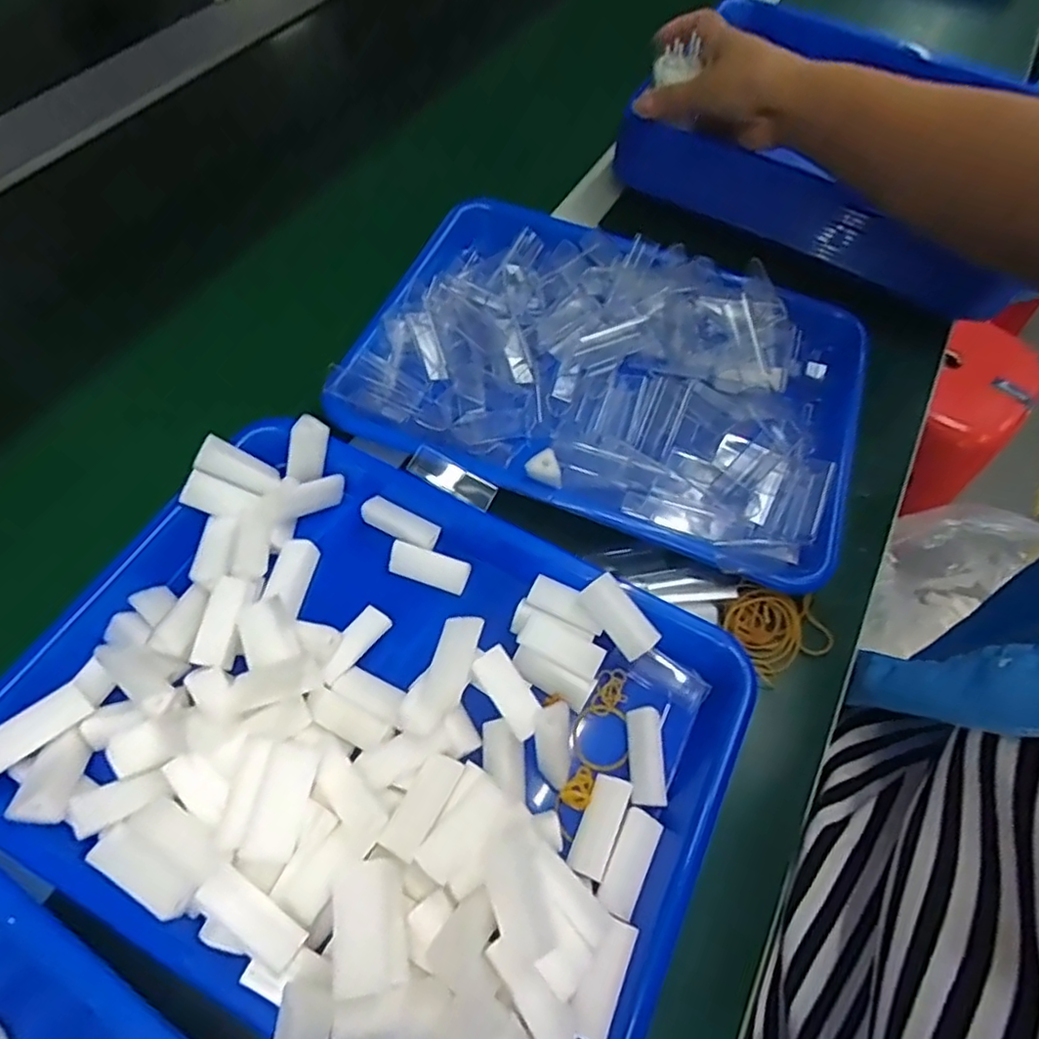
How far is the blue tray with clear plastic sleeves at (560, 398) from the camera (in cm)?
43.3
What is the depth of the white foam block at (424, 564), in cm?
37.5
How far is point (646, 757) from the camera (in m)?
0.32
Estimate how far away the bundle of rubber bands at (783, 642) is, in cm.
37.4
